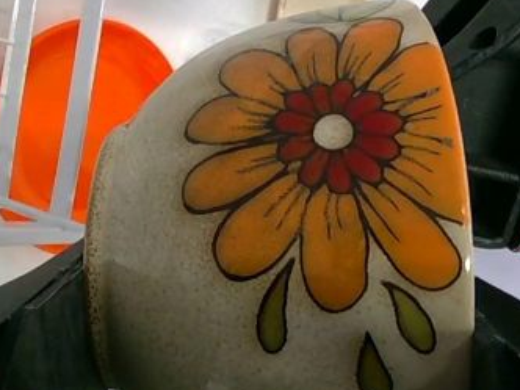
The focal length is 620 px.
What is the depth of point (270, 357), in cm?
8.8
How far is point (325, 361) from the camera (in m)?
0.087
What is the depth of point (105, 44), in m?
0.388
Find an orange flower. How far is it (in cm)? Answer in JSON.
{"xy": [328, 154], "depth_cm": 9.6}
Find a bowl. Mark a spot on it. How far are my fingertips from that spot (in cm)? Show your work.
Where the fingertips would meet: at (261, 238), depth ≈ 14.9 cm
Bowl: at (304, 287), depth ≈ 9.0 cm
Ahead = object depth - fingertip depth = 9.0 - 14.9 = -5.9 cm
Right of the fingertips ≈ 0.9 cm
Down from the fingertips ≈ 0.0 cm
Distance = sqrt(ahead^2 + right^2 + down^2) = sqrt((-5.9)^2 + 0.9^2 + 0.0^2) = 6.0 cm
